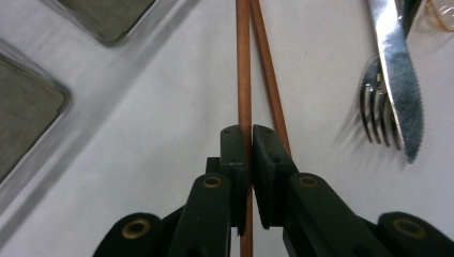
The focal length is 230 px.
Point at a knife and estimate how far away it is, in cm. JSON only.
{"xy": [397, 72], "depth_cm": 13.4}
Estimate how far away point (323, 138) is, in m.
0.137
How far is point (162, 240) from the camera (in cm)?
5.4
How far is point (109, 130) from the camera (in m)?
0.139
